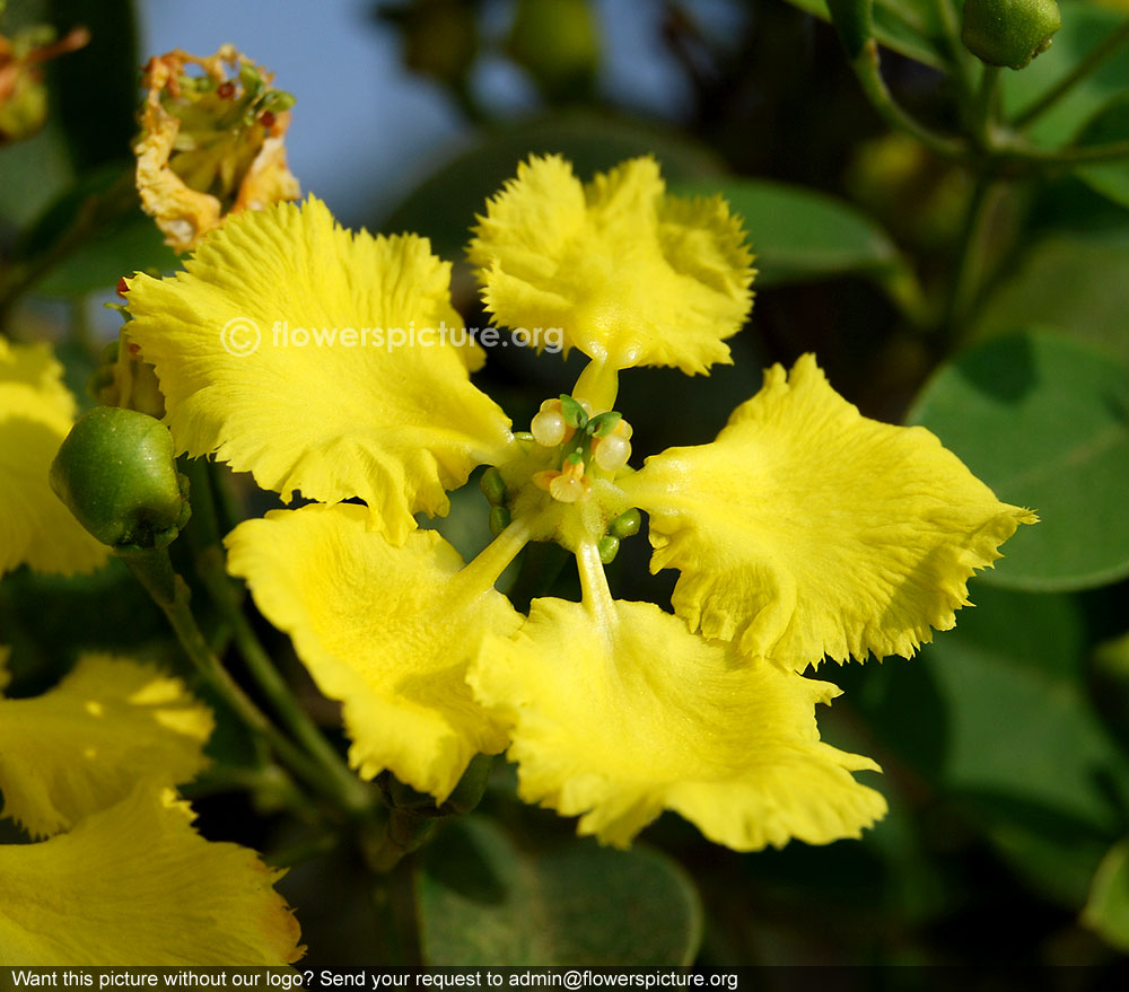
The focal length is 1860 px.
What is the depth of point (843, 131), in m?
0.109
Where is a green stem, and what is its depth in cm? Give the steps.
Pixel: (256, 649)
Edges: (185, 466), (351, 811)
Size in pixels = √((351 − 185)² + (811 − 466)²) = 383 px
Actual size ≈ 1.5 cm
Distance from the camera = focal length × actual size ÷ size in pixels = 1860 × 1.5 ÷ 383 = 7.3 cm
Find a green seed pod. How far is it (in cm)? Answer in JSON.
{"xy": [122, 480], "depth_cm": 5.9}
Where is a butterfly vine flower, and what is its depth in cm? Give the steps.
Pixel: (716, 509)
Edges: (133, 279), (912, 651)
Size in pixels = √((912 − 133)² + (651 − 279)²) = 863 px
Actual size ≈ 3.0 cm
Distance from the camera = focal length × actual size ÷ size in pixels = 1860 × 3.0 ÷ 863 = 6.5 cm
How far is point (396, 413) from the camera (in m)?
0.067
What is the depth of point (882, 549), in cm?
6.4
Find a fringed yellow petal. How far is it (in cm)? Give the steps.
Pixel: (666, 731)
Edges: (477, 660), (883, 809)
Size in pixels = √((883 − 477)² + (809 − 660)²) = 432 px
Actual size ≈ 1.4 cm
Distance from the camera = focal length × actual size ÷ size in pixels = 1860 × 1.4 ÷ 432 = 6.0 cm
